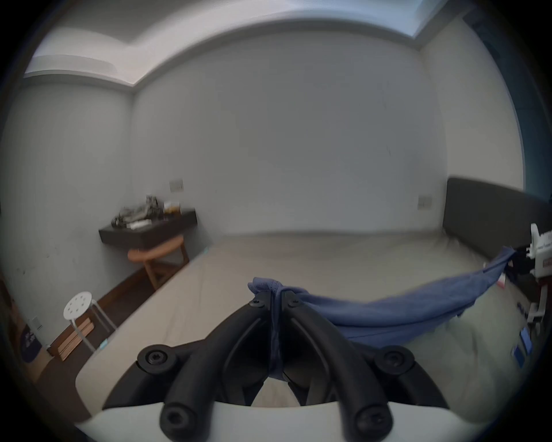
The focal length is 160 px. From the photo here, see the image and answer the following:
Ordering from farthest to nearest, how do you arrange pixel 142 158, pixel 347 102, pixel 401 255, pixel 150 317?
pixel 142 158 → pixel 347 102 → pixel 401 255 → pixel 150 317

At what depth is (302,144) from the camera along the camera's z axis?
42.18 inches

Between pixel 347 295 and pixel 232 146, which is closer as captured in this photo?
pixel 347 295

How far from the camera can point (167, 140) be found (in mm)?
1223

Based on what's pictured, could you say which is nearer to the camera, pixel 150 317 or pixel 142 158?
pixel 150 317

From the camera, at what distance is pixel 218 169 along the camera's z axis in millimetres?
1230

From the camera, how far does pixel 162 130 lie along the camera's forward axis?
120.0 cm

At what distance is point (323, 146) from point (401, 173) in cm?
65.4

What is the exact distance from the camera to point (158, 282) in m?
0.831

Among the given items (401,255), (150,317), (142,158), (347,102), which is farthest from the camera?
(142,158)

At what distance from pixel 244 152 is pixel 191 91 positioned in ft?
2.833

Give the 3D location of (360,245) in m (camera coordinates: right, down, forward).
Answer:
(0.542, 0.156, 0.953)

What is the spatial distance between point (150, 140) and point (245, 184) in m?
1.231

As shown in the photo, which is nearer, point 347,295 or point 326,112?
point 347,295

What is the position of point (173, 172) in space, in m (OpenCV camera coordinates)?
(-0.975, -0.468, 1.305)

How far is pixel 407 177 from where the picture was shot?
0.979 m

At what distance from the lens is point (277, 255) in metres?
0.946

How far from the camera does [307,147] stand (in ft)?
3.518

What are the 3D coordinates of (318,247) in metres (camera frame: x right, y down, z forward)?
(0.268, 0.164, 1.000)

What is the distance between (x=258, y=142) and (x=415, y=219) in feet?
4.703

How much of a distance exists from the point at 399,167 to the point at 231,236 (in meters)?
1.463

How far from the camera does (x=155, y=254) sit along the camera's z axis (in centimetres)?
81.8

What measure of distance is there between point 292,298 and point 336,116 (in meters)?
1.255
